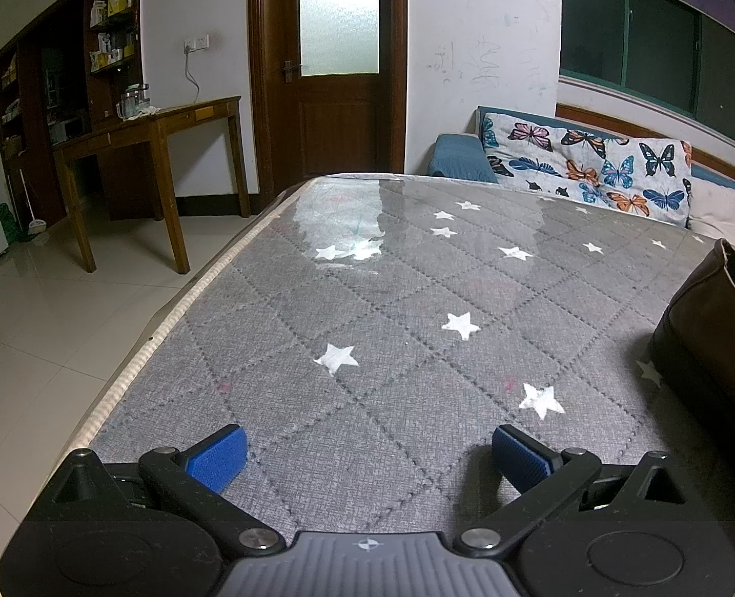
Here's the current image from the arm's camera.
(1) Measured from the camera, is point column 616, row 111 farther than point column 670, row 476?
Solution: yes
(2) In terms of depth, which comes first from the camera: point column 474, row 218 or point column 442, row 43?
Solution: point column 474, row 218
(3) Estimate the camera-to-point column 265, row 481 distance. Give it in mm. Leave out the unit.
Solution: 133
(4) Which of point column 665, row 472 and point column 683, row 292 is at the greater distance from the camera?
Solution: point column 683, row 292
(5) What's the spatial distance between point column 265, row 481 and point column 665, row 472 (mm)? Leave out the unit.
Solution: 137
